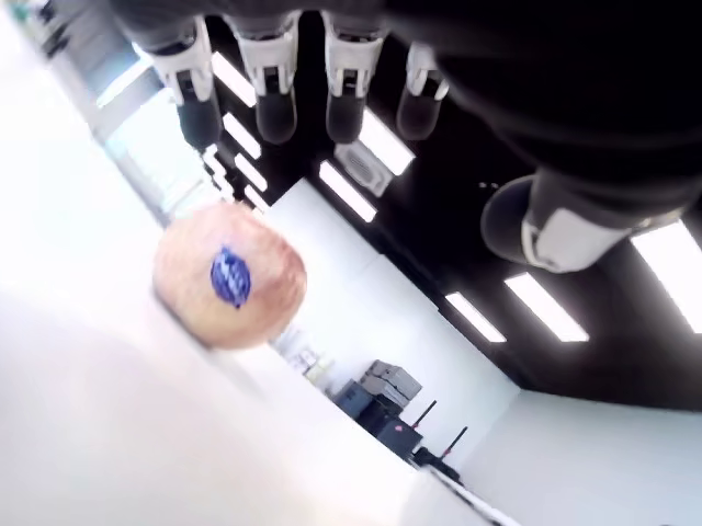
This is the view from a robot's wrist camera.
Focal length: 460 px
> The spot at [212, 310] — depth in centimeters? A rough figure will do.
23 cm
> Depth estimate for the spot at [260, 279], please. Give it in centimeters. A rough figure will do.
23 cm
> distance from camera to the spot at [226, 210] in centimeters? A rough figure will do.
24 cm
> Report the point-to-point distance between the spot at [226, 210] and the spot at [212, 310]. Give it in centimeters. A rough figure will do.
6 cm
